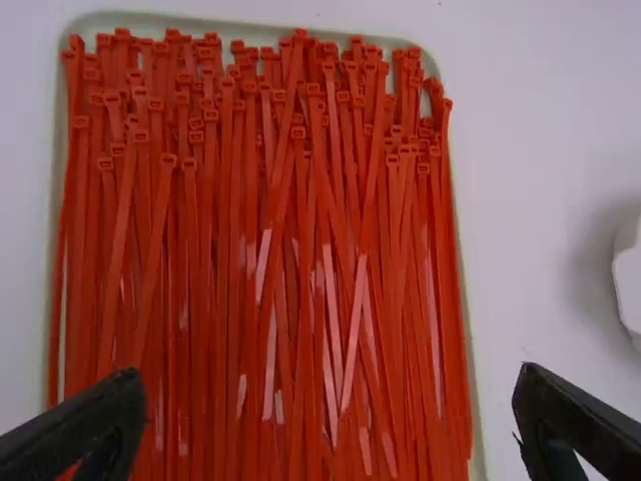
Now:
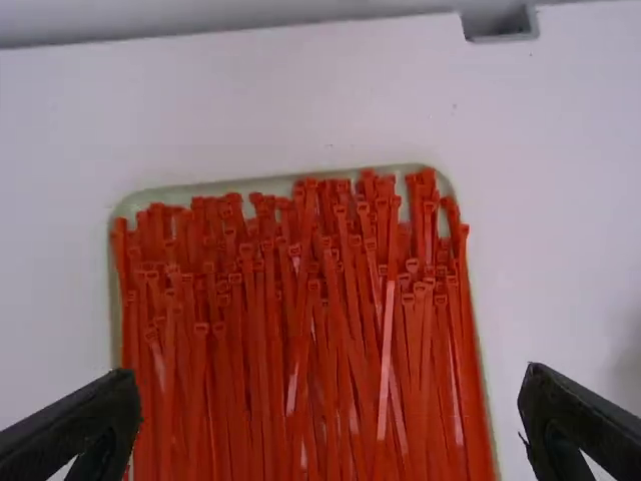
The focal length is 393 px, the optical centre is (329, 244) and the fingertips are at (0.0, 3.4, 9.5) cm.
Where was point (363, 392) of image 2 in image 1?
[341, 251]
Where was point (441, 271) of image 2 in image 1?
[423, 143]
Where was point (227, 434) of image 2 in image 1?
[187, 284]
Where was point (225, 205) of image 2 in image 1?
[204, 46]
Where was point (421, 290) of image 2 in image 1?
[405, 153]
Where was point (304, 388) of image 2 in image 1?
[279, 243]
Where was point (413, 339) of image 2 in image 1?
[395, 201]
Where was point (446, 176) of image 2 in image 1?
[431, 57]
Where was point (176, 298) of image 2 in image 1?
[141, 125]
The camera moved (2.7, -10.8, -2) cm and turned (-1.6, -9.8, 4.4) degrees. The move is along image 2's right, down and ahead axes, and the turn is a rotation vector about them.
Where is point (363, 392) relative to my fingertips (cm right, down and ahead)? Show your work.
Same point in image 1: (341, 251)
Lens distortion: small
Corrected for the turn = (341, 251) rotated by (1.6, 9.8, -4.4) degrees = (409, 236)
Disparity in y = 236 − 392 = -156 px
Pixels from centre = 236 − 244 = -8 px
Depth = (focal length × move down − pixels from centre × move ahead) ÷ disparity = (393 × (-10.8) − (-8) × (-2)) ÷ (-156) = (-4244.4 − 16) ÷ (-156) = -4260.4 ÷ (-156) = 27.3 cm
Right of the camera = (x − centre x) × depth ÷ focal length = (363 − 329) × 27.3 ÷ 393 = 2.4 cm
Down from the camera = (y − centre y) × depth ÷ focal length = (392 − 244) × 27.3 ÷ 393 = 10.3 cm
Offset = (right, down, depth) − fingertips = (2.4, 10.3, 27.3) − (0.0, 3.4, 9.5) = (2.4, 6.9, 17.8) cm
Between the fingers? no
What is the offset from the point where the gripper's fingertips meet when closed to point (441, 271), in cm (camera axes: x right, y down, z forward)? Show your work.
Same point in image 1: (423, 143)
Lens distortion: small
Corrected for the turn = (423, 143) rotated by (1.6, 9.8, -4.4) degrees = (490, 115)
Disparity in y = 115 − 271 = -156 px
Pixels from centre = 115 − 244 = -129 px
Depth = (focal length × move down − pixels from centre × move ahead) ÷ disparity = (393 × (-10.8) − (-129) × (-2)) ÷ (-156) = (-4244.4 − 258) ÷ (-156) = -4502.4 ÷ (-156) = 28.9 cm
Right of the camera = (x − centre x) × depth ÷ focal length = (441 − 329) × 28.9 ÷ 393 = 8.2 cm
Down from the camera = (y − centre y) × depth ÷ focal length = (271 − 244) × 28.9 ÷ 393 = 2.0 cm
Offset = (right, down, depth) − fingertips = (8.2, 2.0, 28.9) − (0.0, 3.4, 9.5) = (8.2, -1.4, 19.4) cm
Between the fingers? no
